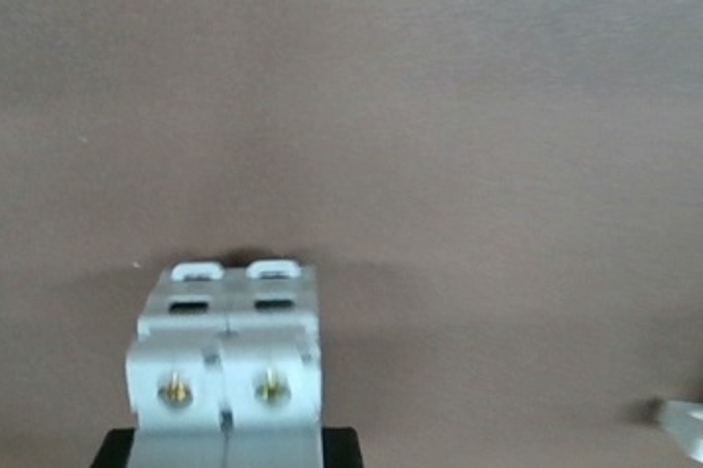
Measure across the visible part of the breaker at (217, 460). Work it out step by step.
Physical size ≈ 3.4 cm
Endpoints: (128, 460), (321, 460)
Size in pixels = 321 - 128 = 193 px
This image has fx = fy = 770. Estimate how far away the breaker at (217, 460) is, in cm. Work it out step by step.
Distance = focal length · physical size / size in pixels = 770 · 3.4 / 193 = 13.6 cm
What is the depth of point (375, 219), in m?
0.180
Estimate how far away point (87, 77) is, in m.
0.172
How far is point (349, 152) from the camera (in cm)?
17.6
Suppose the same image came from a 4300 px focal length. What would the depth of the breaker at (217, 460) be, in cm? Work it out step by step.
Distance = focal length · physical size / size in pixels = 4300 · 3.4 / 193 = 75.8 cm
